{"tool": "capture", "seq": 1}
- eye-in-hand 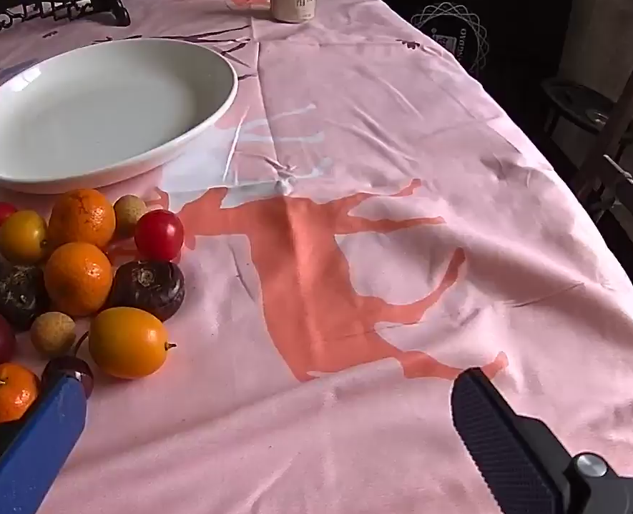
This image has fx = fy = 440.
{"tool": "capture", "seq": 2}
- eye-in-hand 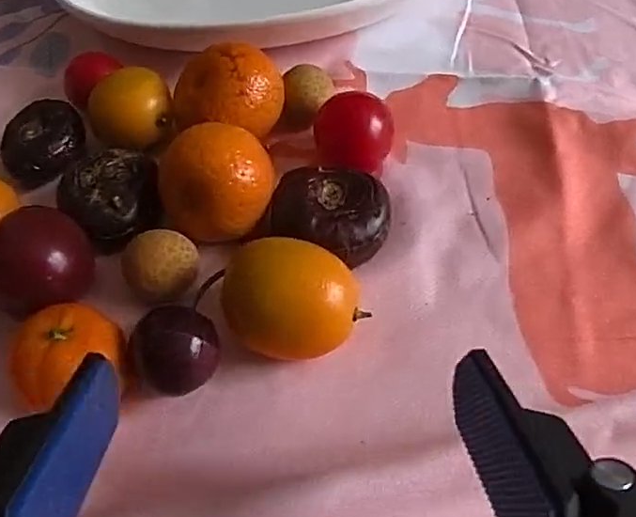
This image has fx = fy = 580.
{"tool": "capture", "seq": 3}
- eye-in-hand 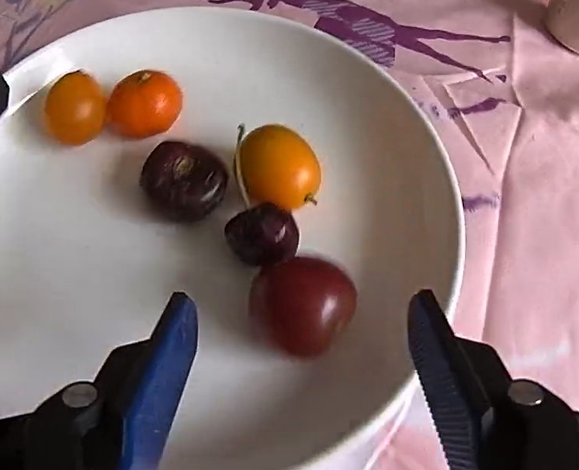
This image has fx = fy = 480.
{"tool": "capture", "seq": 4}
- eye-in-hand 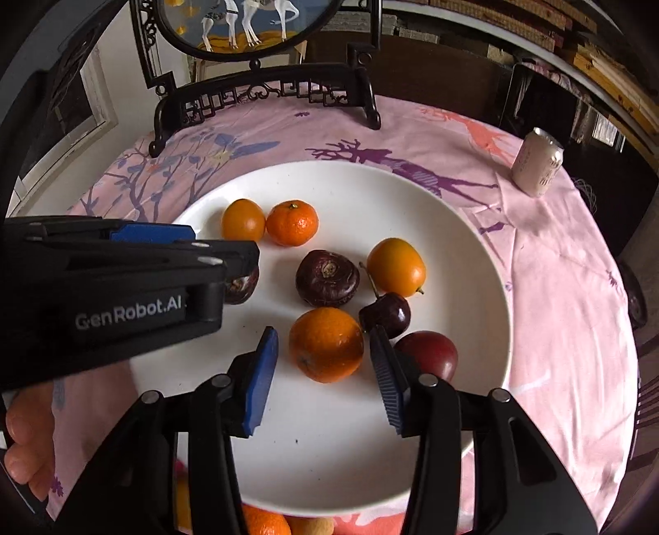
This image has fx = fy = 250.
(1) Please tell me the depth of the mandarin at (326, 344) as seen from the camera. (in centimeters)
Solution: around 11.4 cm
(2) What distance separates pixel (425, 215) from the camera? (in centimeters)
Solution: around 19.4 cm
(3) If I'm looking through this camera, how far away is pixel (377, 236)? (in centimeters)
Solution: around 20.2 cm
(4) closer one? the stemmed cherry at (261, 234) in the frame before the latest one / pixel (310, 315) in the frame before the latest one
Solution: pixel (310, 315) in the frame before the latest one
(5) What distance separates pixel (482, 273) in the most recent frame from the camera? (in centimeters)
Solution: around 15.6 cm
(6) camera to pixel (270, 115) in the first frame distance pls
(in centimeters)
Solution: around 37.4 cm
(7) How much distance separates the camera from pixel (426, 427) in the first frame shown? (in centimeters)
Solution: around 19.6 cm
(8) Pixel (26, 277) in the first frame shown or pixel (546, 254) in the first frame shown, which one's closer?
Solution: pixel (26, 277) in the first frame shown
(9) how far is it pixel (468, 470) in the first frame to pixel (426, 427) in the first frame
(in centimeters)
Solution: around 3.1 cm
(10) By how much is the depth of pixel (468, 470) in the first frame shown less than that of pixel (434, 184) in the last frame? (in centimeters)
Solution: 7.0 cm
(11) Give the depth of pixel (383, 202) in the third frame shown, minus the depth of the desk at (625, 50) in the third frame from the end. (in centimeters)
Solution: -3.9 cm
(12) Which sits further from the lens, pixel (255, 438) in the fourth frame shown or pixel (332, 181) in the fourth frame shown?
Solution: pixel (332, 181) in the fourth frame shown
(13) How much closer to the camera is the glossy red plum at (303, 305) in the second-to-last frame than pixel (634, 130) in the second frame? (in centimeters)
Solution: 5.2 cm
